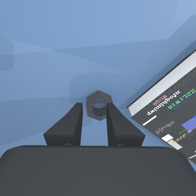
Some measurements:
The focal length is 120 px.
What distance is the book near (x=190, y=104) from the camera at (m)? No need to be exact.
0.14 m

What's the z-distance of the nut near (x=95, y=99) from the camera (m)? No need to be exact.
0.13 m

Judging by depth only, is the spot at pixel (x=121, y=38) nearer to the viewer than the spot at pixel (x=58, y=131)? Answer yes or no.
no

what depth is the spot at pixel (x=16, y=20) at
Use m. No need to be exact.
0.11 m

I want to know how far the spot at pixel (x=31, y=51) is from the camera. Use m. No need to be exact.
0.12 m

So how far away from us is the spot at pixel (x=92, y=56) in this picture (m)? No need to be exact.
0.13 m

Looking at this photo, is the spot at pixel (x=43, y=30) or the spot at pixel (x=22, y=119) farther from where the picture was taken?
the spot at pixel (x=22, y=119)

